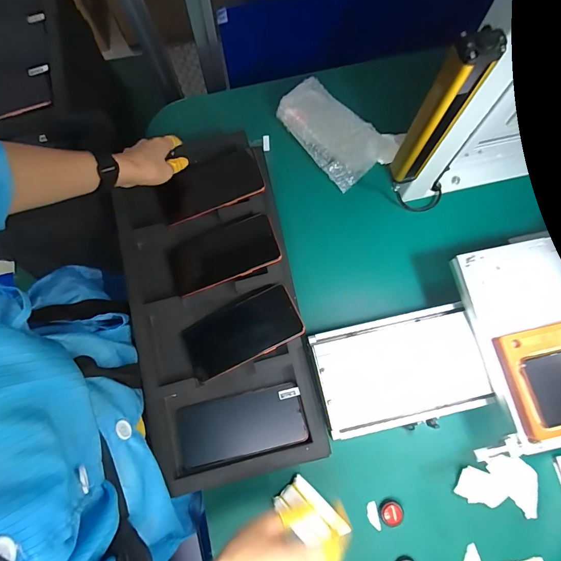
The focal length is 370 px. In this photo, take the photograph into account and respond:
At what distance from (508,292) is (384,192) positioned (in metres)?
0.24

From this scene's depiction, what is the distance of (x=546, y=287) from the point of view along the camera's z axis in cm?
45.2

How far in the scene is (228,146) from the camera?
0.56m

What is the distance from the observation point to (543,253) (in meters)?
0.46

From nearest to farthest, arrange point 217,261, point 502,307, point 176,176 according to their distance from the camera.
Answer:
point 502,307 → point 217,261 → point 176,176

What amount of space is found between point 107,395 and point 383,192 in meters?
0.49

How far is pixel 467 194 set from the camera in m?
0.59

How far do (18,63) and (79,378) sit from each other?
531mm

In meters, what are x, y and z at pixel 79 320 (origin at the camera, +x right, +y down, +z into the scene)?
(-0.230, 0.045, 0.415)

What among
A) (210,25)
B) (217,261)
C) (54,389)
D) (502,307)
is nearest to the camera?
(54,389)

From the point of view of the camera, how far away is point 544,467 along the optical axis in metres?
0.49

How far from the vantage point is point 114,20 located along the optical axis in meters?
1.28

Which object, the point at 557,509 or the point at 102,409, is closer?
the point at 102,409

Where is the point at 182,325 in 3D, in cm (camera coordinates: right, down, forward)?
(-13.9, 6.4, 51.6)

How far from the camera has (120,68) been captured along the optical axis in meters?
0.86

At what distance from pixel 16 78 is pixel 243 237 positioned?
0.42 m

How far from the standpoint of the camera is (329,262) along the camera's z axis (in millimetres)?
608

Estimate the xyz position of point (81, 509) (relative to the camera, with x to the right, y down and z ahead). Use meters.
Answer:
(-0.136, 0.156, 0.245)

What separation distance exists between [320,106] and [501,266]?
14.64 inches

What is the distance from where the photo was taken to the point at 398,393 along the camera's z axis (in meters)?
0.45

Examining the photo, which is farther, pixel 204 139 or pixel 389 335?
pixel 204 139

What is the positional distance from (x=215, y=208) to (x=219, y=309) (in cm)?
14.9

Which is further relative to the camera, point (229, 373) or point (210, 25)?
point (210, 25)
